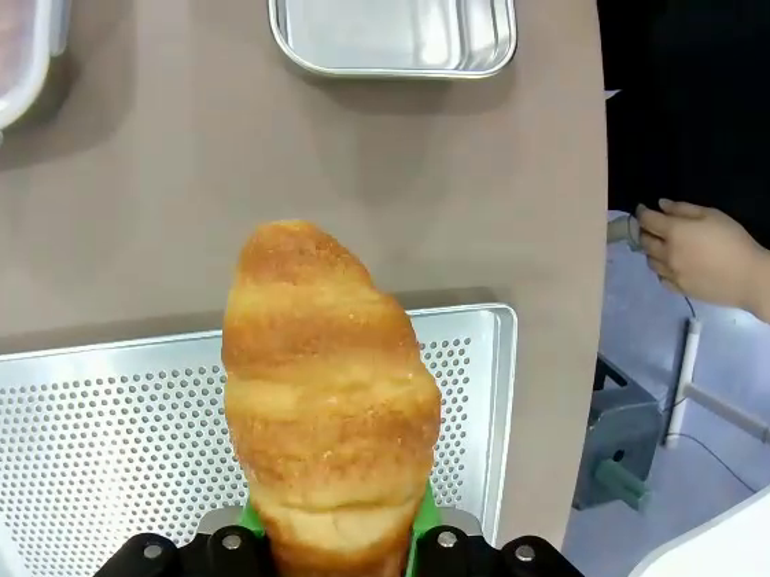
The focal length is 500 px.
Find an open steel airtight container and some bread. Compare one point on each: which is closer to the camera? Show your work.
Open steel airtight container: at (393, 35), depth ≈ 25.5 cm
Bread: at (330, 399), depth ≈ 10.0 cm
Compare the depths: 10.0 < 25.5
Closer to the camera: bread
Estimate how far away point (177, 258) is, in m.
0.271
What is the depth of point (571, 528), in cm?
163.8
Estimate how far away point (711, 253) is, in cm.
35.3
